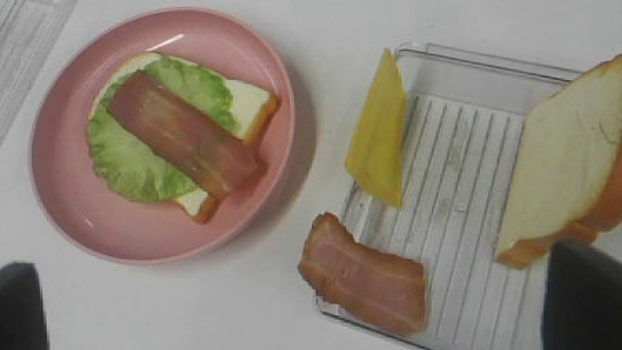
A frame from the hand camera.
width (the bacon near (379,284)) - 1.7 inches
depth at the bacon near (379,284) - 17.7 inches
